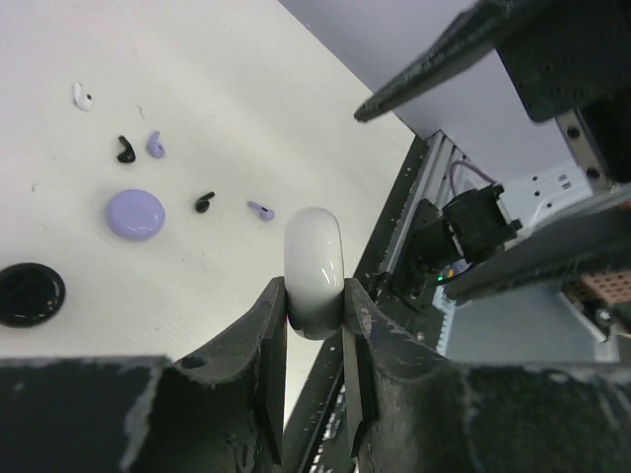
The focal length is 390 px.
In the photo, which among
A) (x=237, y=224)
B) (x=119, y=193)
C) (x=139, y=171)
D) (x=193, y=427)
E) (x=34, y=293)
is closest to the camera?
(x=193, y=427)

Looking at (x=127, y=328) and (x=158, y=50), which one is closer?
(x=127, y=328)

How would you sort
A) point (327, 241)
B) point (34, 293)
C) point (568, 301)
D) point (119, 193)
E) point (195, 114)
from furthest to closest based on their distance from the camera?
1. point (568, 301)
2. point (195, 114)
3. point (119, 193)
4. point (34, 293)
5. point (327, 241)

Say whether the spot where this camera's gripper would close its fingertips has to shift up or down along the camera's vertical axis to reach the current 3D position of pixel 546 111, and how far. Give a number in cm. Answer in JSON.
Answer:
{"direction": "up", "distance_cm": 7.3}

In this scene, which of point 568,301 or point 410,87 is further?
point 568,301

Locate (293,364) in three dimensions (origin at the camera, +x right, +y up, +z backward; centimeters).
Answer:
(-2.9, -13.1, -39.4)

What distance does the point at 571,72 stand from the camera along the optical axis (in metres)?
0.149

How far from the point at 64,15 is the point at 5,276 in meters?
0.298

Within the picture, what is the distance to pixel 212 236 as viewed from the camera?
1.309 ft

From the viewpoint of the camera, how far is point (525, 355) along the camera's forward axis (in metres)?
0.618

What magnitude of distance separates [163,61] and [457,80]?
498 millimetres

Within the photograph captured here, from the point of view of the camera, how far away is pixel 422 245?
54.1 cm

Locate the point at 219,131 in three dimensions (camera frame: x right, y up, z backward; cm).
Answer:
(-12.2, 12.5, -45.9)

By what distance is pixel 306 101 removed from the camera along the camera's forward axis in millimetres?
571

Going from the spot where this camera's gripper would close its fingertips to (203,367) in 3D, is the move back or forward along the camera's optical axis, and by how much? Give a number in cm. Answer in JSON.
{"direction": "back", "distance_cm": 7.9}

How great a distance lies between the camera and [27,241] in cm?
30.6

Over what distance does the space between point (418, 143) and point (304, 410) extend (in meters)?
0.523

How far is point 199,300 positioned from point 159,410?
34.7cm

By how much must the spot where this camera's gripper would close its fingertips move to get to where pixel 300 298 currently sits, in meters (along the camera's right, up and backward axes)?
(-0.004, -0.001, 0.026)

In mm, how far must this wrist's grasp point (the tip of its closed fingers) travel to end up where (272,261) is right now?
284

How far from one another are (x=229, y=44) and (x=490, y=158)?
1.748ft

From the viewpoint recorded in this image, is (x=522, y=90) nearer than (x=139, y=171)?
Yes

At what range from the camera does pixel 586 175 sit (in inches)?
6.66

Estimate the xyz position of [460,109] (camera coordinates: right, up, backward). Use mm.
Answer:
(262, 237, -721)

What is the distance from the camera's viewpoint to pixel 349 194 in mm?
543

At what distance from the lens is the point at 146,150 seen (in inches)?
15.61

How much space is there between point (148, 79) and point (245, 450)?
46.3 centimetres
